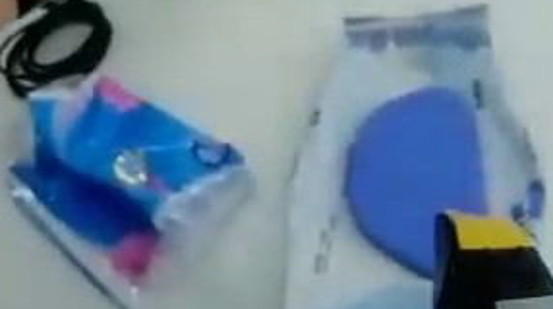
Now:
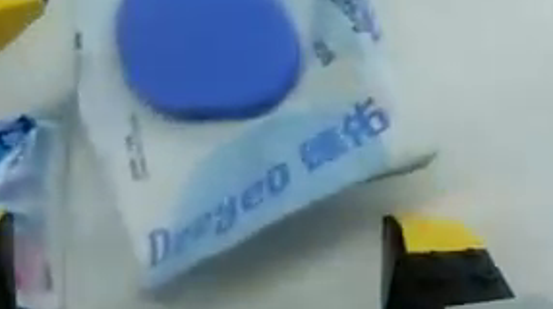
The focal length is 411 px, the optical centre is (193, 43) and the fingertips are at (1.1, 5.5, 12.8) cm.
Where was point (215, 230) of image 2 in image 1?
out of view
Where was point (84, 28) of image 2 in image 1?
[325, 109]
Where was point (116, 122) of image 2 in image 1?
[319, 214]
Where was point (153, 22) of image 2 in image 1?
[390, 149]
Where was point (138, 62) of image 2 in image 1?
[361, 176]
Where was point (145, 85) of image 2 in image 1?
[358, 201]
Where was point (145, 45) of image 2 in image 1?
[374, 165]
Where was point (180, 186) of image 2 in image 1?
[347, 298]
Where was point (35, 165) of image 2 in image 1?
[215, 191]
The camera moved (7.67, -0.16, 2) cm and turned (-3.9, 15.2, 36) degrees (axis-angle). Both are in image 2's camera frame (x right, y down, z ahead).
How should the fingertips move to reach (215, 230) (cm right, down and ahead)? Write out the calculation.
Match in image 1: out of view, so can't triangulate
Depth by eye: about 11.3 cm
Right of the camera: about 0.6 cm
Down from the camera: about 5.6 cm
Offset = (right, down, depth) - fingertips = (0.6, 5.6, 11.3) - (1.1, 5.5, 12.8) = (-0.5, 0.1, -1.5) cm
If I closed now, would that point be between the fingertips? yes
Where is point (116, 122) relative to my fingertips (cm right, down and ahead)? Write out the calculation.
Match in image 1: (319, 214)
Lens distortion: too large to triangulate
Depth by eye: about 16.8 cm
Right of the camera = (x - centre x) * depth / focal length = (116 - 193) * 16.8 / 411 = -3.1 cm
Down from the camera = (y - centre y) * depth / focal length = (122 - 43) * 16.8 / 411 = 3.2 cm
Offset = (right, down, depth) - fingertips = (-3.1, 3.2, 16.8) - (1.1, 5.5, 12.8) = (-4.2, -2.3, 4.0) cm
If I closed now, would that point be between the fingertips? no
